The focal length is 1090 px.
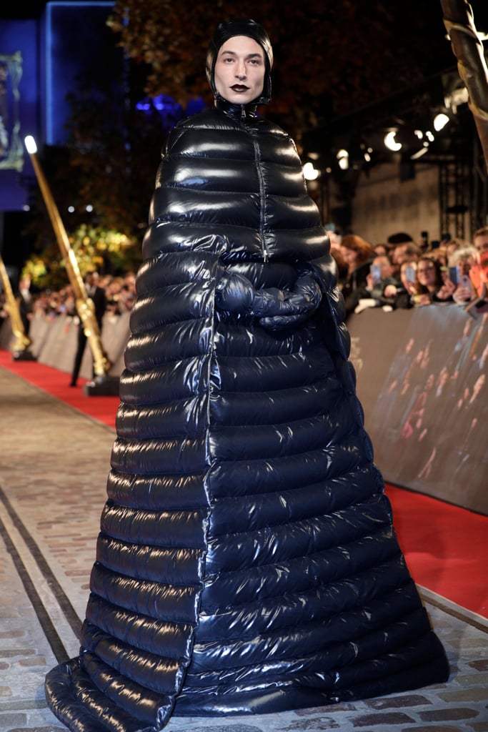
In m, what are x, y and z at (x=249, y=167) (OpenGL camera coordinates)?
(0.02, 0.72, -3.96)

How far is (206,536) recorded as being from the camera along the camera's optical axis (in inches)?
145

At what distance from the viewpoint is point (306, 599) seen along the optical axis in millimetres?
3836

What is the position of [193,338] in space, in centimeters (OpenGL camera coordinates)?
(-18, 10, -382)

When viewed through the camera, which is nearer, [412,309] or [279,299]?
[279,299]

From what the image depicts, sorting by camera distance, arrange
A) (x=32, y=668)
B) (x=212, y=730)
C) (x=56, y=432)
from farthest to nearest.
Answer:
1. (x=56, y=432)
2. (x=32, y=668)
3. (x=212, y=730)

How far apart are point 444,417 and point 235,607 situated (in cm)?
416

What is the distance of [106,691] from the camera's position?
3887mm

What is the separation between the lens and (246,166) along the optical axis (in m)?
3.96

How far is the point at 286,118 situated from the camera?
18.7 meters

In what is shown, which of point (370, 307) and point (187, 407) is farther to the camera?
point (370, 307)

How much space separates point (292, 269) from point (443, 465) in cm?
383

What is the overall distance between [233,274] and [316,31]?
1327cm

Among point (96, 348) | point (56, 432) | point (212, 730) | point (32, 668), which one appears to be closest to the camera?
point (212, 730)

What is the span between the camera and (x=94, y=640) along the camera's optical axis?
4145mm

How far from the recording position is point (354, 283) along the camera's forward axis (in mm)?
10688

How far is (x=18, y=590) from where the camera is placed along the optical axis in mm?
5625

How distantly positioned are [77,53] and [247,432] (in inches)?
1712

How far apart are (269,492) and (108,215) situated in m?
22.3

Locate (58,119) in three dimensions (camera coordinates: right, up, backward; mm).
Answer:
(-7408, 9844, -43438)

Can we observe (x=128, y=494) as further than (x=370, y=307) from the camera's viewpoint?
No

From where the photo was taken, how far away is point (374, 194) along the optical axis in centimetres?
2158

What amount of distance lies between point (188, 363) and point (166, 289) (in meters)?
0.31
